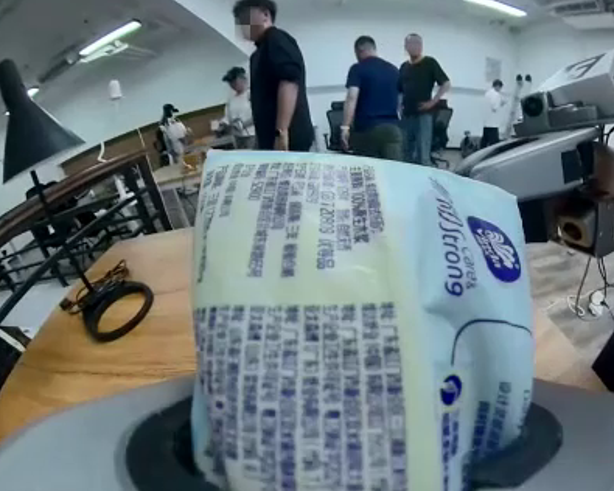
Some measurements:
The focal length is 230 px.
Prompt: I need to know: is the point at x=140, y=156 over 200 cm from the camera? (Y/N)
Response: N.

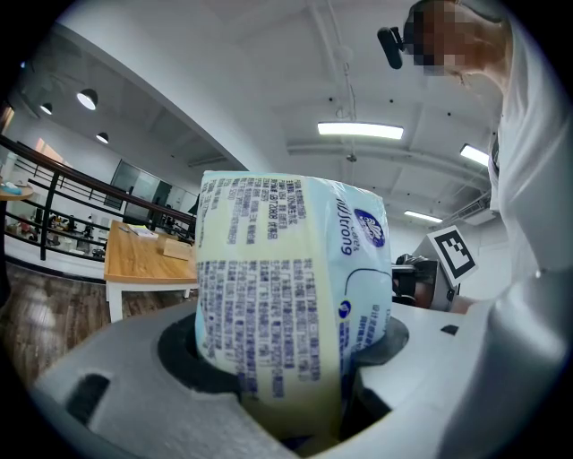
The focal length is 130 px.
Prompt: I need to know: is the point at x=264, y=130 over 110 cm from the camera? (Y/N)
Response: Y.

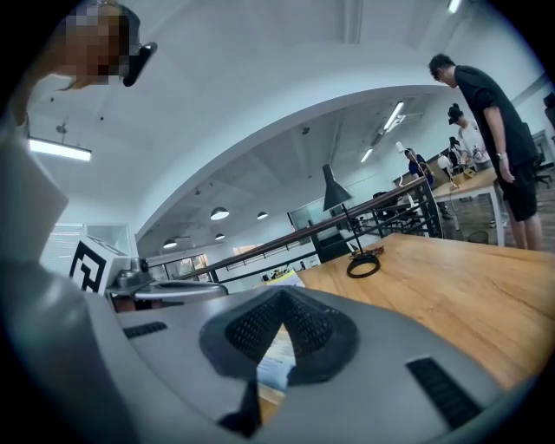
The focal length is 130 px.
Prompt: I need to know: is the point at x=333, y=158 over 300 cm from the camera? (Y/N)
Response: Y.

